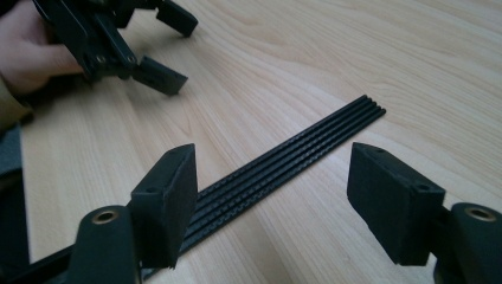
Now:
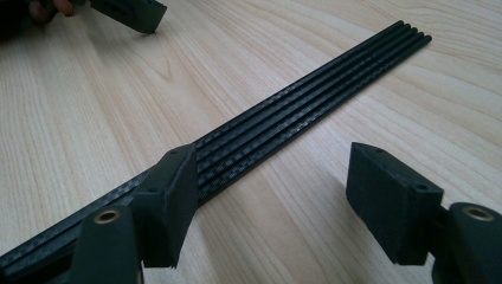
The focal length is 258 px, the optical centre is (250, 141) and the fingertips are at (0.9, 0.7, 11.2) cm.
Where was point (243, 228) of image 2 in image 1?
[240, 253]
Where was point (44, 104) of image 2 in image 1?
[95, 150]
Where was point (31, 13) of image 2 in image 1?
[85, 76]
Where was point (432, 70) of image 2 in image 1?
[385, 136]
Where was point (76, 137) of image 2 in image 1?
[120, 178]
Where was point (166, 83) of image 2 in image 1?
[187, 137]
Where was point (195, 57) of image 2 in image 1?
[209, 117]
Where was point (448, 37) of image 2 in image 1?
[399, 109]
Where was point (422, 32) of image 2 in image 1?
[379, 105]
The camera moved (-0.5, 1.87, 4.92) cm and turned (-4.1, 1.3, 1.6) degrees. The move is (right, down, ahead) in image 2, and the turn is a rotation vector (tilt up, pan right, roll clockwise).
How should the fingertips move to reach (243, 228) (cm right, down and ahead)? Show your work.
In image 1: (240, 253)
Lens distortion: small
Without the rotation = (240, 253) rotated by (4.1, -1.3, -1.6) degrees = (237, 232)
Shift in x = 237 - 243 = -6 px, too small to triangulate
Estimated depth: about 10.3 cm
Right of the camera = (x - centre x) * depth / focal length = (243 - 250) * 10.3 / 258 = -0.3 cm
Down from the camera = (y - centre y) * depth / focal length = (228 - 141) * 10.3 / 258 = 3.5 cm
From the fingertips = (right, down, depth) - fingertips = (-0.3, 3.5, 10.3) - (0.9, 0.7, 11.2) = (-1.2, 2.8, -0.9) cm
Between the fingers? no
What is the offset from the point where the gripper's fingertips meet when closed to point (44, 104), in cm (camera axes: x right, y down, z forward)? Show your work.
In image 1: (95, 150)
Lens distortion: small
Without the rotation = (95, 150) rotated by (4.1, -1.3, -1.6) degrees = (87, 136)
Shift in x = 87 - 44 = 43 px
Pixels from centre = 87 - 250 = -163 px
Depth = (focal length * move right - pixels from centre * move ahead) / shift = (258 * (-0.5) - (-163) * 4.92) / 43 = (-129 - (-801.96)) / 43 = 672.96 / 43 = 15.7 cm
Right of the camera: about -12.7 cm
Down from the camera: about -2.3 cm
From the fingertips = (right, down, depth) - fingertips = (-12.7, -2.3, 15.7) - (0.9, 0.7, 11.2) = (-13.6, -3.0, 4.5) cm
Between the fingers? no
